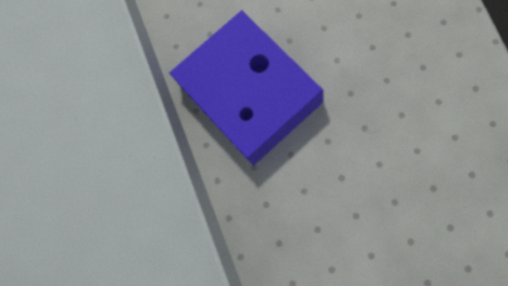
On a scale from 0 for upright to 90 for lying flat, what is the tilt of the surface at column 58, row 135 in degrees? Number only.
90
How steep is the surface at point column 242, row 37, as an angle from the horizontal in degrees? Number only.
0
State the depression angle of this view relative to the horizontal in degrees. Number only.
73
